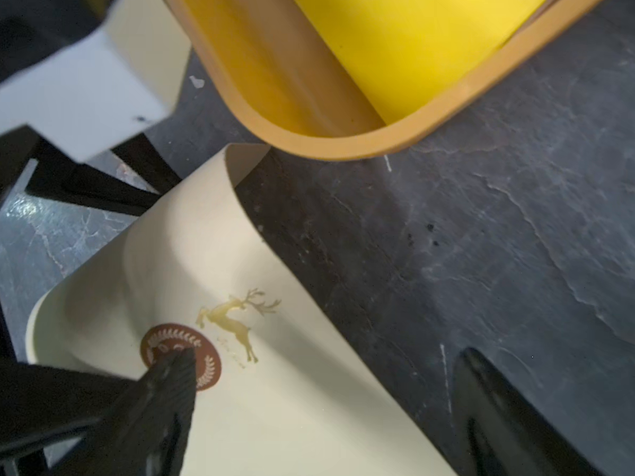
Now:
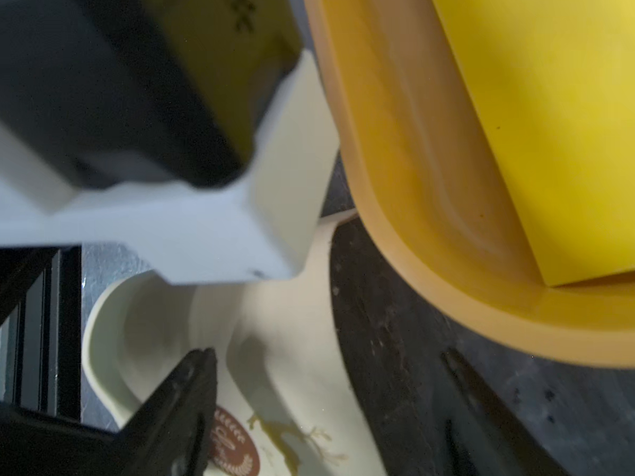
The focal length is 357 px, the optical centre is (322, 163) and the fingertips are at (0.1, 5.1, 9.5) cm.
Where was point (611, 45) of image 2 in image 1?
out of view
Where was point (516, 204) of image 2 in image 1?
[368, 96]
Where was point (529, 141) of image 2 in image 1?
[363, 47]
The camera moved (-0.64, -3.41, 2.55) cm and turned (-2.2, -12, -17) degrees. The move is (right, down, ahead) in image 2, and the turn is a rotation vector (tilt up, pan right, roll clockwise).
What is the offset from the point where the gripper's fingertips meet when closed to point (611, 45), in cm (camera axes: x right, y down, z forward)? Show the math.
Match in image 1: out of view, so can't triangulate
Depth by eye ≈ 10.1 cm
Right of the camera ≈ 8.2 cm
Down from the camera ≈ -3.1 cm
Offset = (right, down, depth) − fingertips = (8.2, -3.1, 10.1) − (0.1, 5.1, 9.5) = (8.1, -8.2, 0.6) cm
If I closed now, would that point be between the fingertips? no
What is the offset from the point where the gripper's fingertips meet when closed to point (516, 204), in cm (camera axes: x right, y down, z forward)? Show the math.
Match in image 1: (368, 96)
Lens distortion: small, but non-square pixels can throw off triangulation
Depth by eye ≈ 12.3 cm
Right of the camera = (x − centre x) × depth / focal length = (516 − 322) × 12.3 / 357 = 6.7 cm
Down from the camera = (y − centre y) × depth / focal length = (204 − 163) × 12.3 / 357 = 1.4 cm
Offset = (right, down, depth) − fingertips = (6.7, 1.4, 12.3) − (0.1, 5.1, 9.5) = (6.6, -3.7, 2.8) cm
If I closed now, would that point be between the fingertips? no
